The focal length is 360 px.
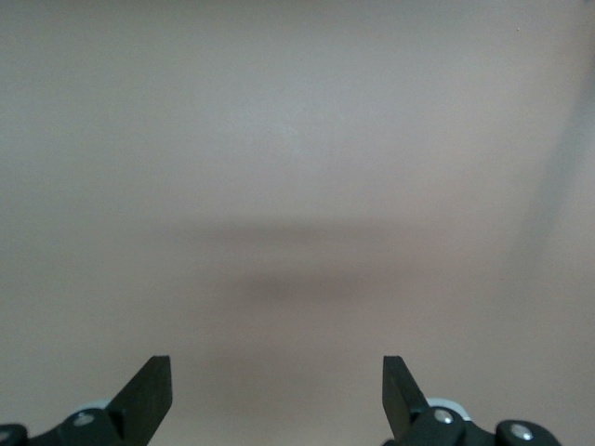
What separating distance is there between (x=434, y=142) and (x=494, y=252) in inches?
7.68

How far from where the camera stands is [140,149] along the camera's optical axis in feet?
1.696

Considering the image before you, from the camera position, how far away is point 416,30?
0.490 meters

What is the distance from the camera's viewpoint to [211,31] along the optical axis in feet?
1.601

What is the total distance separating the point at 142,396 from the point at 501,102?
1.856 feet

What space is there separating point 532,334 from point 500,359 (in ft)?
0.209

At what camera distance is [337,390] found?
593 mm

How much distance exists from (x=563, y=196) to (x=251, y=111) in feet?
1.580

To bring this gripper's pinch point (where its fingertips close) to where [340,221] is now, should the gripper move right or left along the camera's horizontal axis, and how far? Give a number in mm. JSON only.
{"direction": "right", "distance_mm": 71}

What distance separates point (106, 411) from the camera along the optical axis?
4.44 inches

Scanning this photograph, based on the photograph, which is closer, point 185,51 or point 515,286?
point 185,51

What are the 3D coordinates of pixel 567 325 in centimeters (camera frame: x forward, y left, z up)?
(57.7, -43.2, -16.0)

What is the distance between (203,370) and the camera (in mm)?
583

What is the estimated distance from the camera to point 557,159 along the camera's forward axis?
0.526 m

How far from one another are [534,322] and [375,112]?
0.422 metres

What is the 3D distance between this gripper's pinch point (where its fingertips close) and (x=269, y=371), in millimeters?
456

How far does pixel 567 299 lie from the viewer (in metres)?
0.569

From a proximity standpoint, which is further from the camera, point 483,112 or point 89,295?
point 89,295

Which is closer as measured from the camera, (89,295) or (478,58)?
(478,58)

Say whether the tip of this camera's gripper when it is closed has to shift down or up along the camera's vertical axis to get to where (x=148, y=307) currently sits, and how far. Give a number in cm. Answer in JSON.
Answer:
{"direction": "down", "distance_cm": 6.3}

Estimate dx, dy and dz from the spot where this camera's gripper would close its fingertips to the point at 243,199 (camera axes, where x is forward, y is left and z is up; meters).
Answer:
(0.371, 0.075, 0.103)

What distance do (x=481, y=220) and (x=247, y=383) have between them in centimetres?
45.0

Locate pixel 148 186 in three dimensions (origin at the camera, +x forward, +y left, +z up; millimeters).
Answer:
(528, 224, 60)

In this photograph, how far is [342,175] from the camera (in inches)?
20.82

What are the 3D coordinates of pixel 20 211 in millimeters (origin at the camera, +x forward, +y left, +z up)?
(532, 417, 23)
